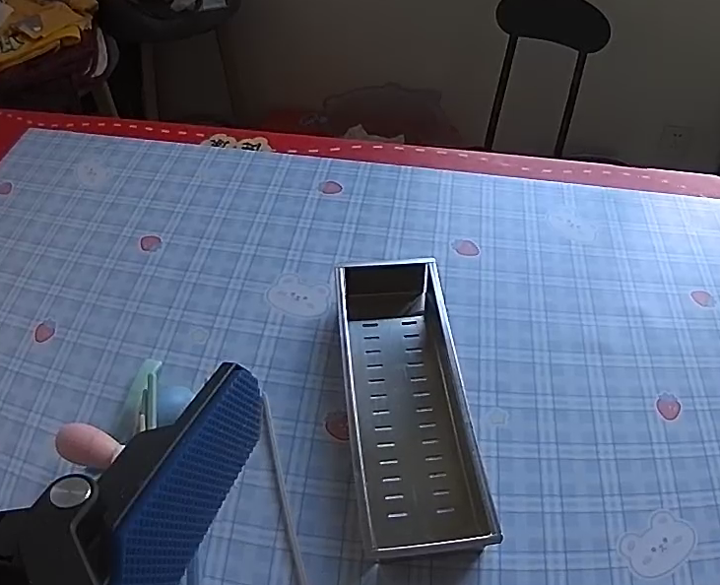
Operator: I'm trying to tell which is farther from the camera, the spot at (350, 291) or the spot at (484, 157).
Robot: the spot at (484, 157)
Operator: Can you tell me whether the spot at (526, 495) or the spot at (621, 107) is closer to the camera?
Robot: the spot at (526, 495)
Operator: Need the camera-distance difference: the spot at (340, 73) minus the spot at (276, 432). Use meters.
Robot: 0.952 m
Operator: Tell me how far it is between the spot at (621, 107) and the spot at (276, 432). Use meters.
Robot: 1.331 m
Operator: How far does the spot at (344, 240) lie from the point of view of this shot? Use meters.
Robot: 0.670 m
Operator: Checking: how far is the spot at (526, 495) from the spot at (344, 240)? Use meters.
Robot: 0.337 m
Operator: How far off is the spot at (350, 291) from the spot at (484, 157)? Use meters.
Robot: 0.294 m
